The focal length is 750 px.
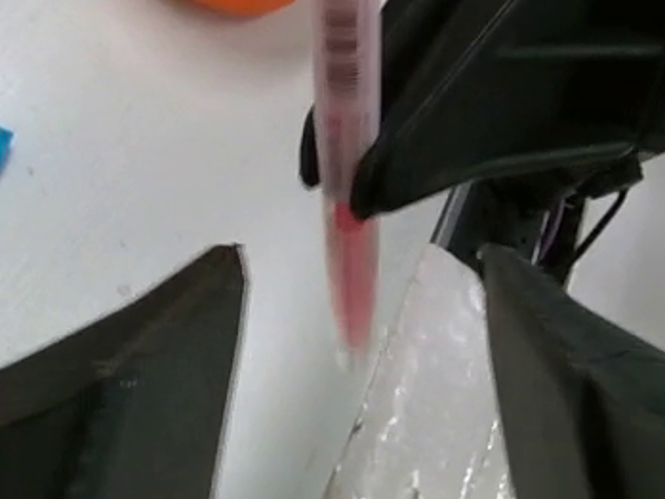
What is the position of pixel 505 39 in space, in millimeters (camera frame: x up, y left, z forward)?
(37, -31, 128)

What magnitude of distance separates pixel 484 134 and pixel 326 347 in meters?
0.350

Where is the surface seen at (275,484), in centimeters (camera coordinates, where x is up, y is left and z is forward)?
(-13.1, 3.1, 43.4)

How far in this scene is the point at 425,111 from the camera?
4.65 inches

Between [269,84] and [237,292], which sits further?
[269,84]

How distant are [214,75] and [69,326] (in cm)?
19.1

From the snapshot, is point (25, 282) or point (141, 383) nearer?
point (141, 383)

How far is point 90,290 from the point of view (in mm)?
418

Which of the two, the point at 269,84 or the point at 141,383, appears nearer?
the point at 141,383

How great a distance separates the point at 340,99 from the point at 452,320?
1.424ft

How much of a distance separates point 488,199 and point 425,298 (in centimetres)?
10.8

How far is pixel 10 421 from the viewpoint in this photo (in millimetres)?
67

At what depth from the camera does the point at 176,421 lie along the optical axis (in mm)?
109

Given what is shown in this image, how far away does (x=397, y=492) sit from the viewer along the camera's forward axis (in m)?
0.468

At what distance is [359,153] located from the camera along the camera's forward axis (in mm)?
118

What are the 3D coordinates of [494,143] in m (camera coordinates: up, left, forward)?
(0.020, -0.031, 0.141)

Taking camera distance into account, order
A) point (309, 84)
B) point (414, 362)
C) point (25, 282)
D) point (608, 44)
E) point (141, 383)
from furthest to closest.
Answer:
point (309, 84) > point (414, 362) > point (25, 282) > point (608, 44) > point (141, 383)

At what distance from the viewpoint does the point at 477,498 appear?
1.622 ft

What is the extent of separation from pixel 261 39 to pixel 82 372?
0.472 m

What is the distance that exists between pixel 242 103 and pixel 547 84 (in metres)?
0.376

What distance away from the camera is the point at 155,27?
0.489 metres

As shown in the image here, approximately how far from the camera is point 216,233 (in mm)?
465

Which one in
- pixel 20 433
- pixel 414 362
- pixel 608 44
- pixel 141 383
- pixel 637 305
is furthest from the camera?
pixel 637 305
